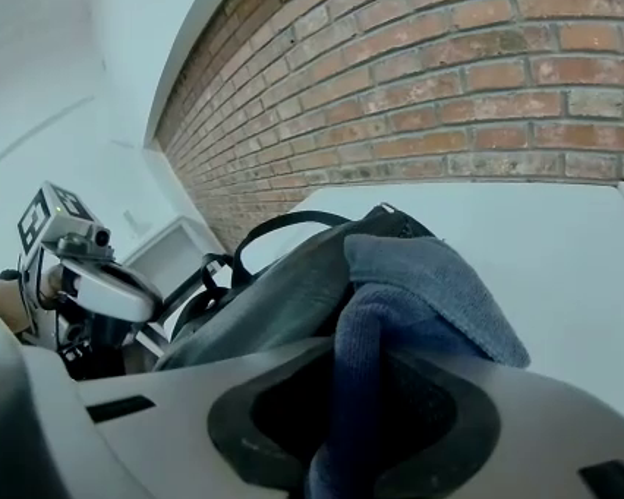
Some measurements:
Question: Which is closer: the cloth @ (400, 293), the spot at pixel (279, 57)?
Answer: The cloth @ (400, 293)

Question: From where this photo was taken, how far away is the spot at pixel (522, 84), in inches?
Answer: 8.1 inches

Question: Work out how far the spot at pixel (308, 95) is from the camera's viewpoint. Report lengths in inches.
Answer: 21.0 inches

Question: Which is nearer to the camera, would you say: the spot at pixel (249, 281) or the spot at pixel (446, 289)?
Answer: The spot at pixel (446, 289)

Question: If I'm looking through this camera, how far away is the spot at pixel (306, 173), in inches?
Answer: 29.5 inches

